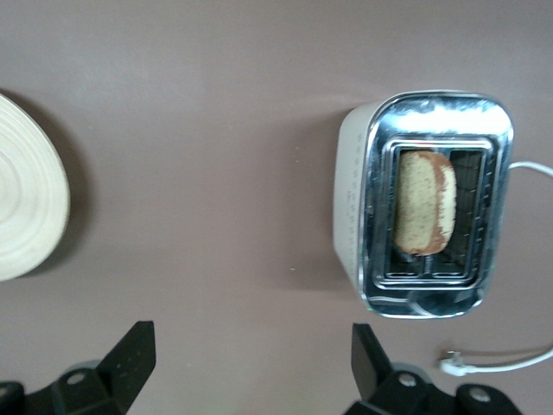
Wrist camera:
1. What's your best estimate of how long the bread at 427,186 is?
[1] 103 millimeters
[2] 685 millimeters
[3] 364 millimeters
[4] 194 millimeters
[1]
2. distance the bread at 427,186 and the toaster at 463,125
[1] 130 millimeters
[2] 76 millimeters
[2]
